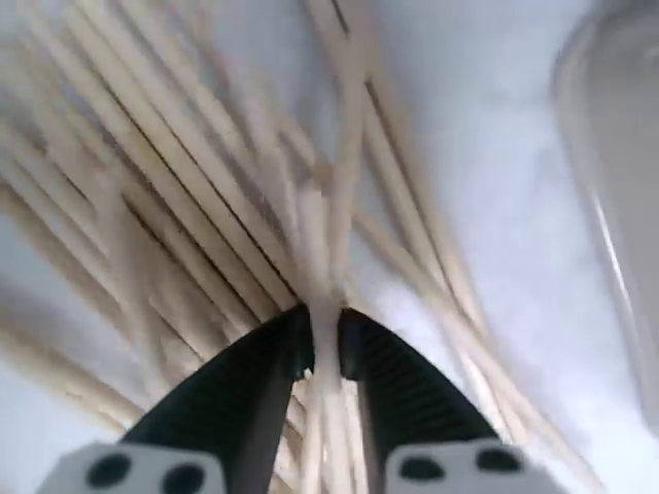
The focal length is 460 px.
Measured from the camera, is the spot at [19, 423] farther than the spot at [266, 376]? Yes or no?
yes
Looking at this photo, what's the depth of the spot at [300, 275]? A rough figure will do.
127 millimetres
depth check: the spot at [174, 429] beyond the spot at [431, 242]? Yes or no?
no
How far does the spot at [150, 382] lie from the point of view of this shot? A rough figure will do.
125 millimetres
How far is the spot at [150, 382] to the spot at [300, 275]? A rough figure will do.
49 millimetres
